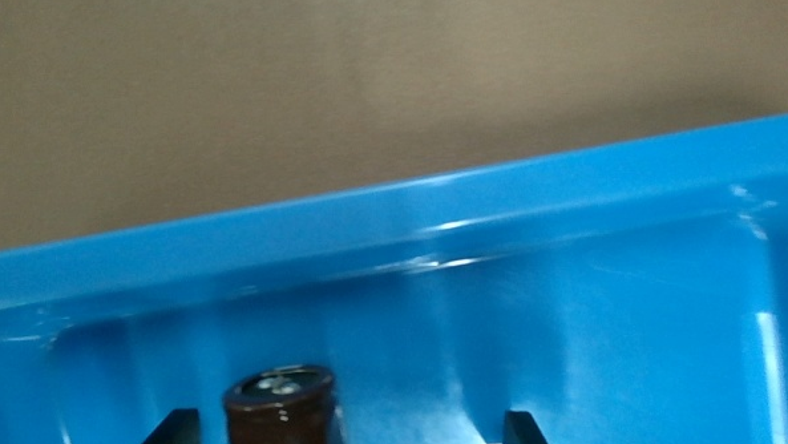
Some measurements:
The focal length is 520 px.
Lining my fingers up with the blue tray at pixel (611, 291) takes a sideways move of 78 mm right.
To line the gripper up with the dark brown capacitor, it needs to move 15 mm left.
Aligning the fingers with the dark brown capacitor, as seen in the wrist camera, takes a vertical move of 24 mm up.
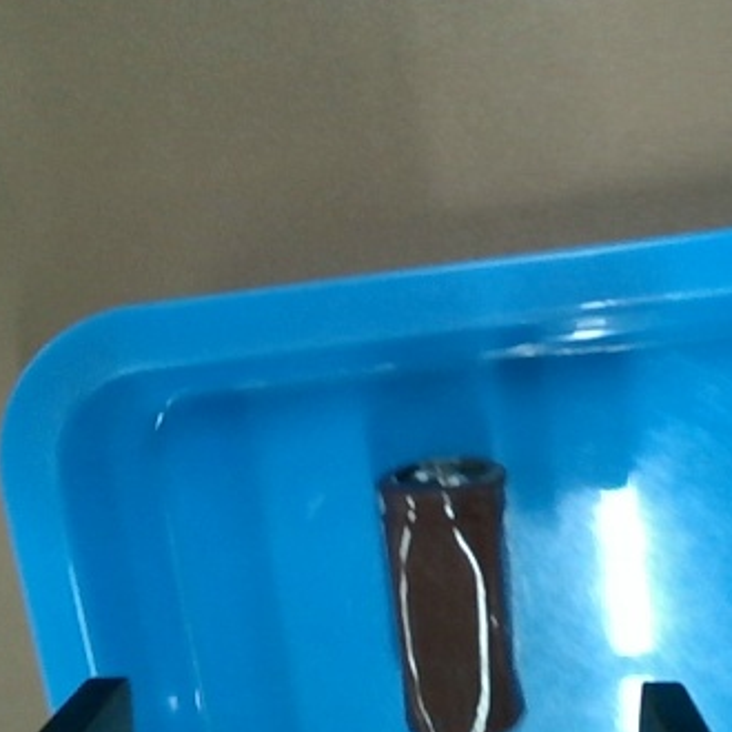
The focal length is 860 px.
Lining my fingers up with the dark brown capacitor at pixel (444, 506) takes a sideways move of 11 mm right.
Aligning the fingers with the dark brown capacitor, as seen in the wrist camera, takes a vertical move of 38 mm up.
